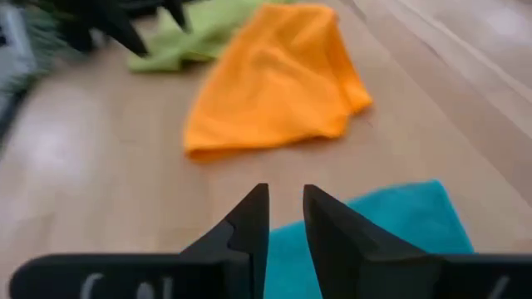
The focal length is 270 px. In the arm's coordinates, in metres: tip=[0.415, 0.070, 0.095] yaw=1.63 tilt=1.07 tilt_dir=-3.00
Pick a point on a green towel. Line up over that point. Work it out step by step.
Green towel: at (217, 16)
Going straight down, the gripper lands at: (305, 268)
Error right in the image: about -0.095 m
Error up in the image: about 0.341 m
Image right, in the arm's axes = (cos(yaw), sin(yaw)) = (cos(1.63), sin(1.63)) = (-0.059, 0.998)
Image up, in the arm's axes = (-sin(yaw), cos(yaw)) = (-0.998, -0.059)
Move = error right * image right + error up * image up = -0.095 * (-0.059, 0.998) + 0.341 * (-0.998, -0.059) = (-0.335, -0.115) m
Goal = tip + move = (0.415, 0.070) + (-0.335, -0.115) = (0.080, -0.045) m
Length of the move = sqrt((-0.335)^2 + (-0.115)^2) = 0.354 m
Lined up before moving (within 0.02 m)? 0.354 >= 0.02, so no
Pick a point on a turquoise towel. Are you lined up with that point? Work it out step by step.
Turquoise towel: at (409, 208)
Going straight down, the gripper lands at: (305, 268)
Error right in the image: about 0.075 m
Error up in the image: about 0.033 m
Image right, in the arm's axes = (cos(yaw), sin(yaw)) = (cos(1.63), sin(1.63)) = (-0.059, 0.998)
Image up, in the arm's axes = (-sin(yaw), cos(yaw)) = (-0.998, -0.059)
Move = error right * image right + error up * image up = 0.075 * (-0.059, 0.998) + 0.033 * (-0.998, -0.059) = (-0.037, 0.073) m
Goal = tip + move = (0.415, 0.070) + (-0.037, 0.073) = (0.378, 0.143) m
Length of the move = sqrt((-0.037)^2 + 0.073^2) = 0.082 m
Lined up (within 0.02 m)? 0.082 >= 0.02, so no
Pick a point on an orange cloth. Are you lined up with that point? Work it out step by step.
Orange cloth: at (283, 94)
Going straight down, the gripper lands at: (305, 268)
Error right in the image: about -0.006 m
Error up in the image: about 0.165 m
Image right, in the arm's axes = (cos(yaw), sin(yaw)) = (cos(1.63), sin(1.63)) = (-0.059, 0.998)
Image up, in the arm's axes = (-sin(yaw), cos(yaw)) = (-0.998, -0.059)
Move = error right * image right + error up * image up = -0.006 * (-0.059, 0.998) + 0.165 * (-0.998, -0.059) = (-0.164, -0.016) m
Goal = tip + move = (0.415, 0.070) + (-0.164, -0.016) = (0.251, 0.054) m
Length of the move = sqrt((-0.164)^2 + (-0.016)^2) = 0.165 m
Lined up (within 0.02 m)? 0.165 >= 0.02, so no
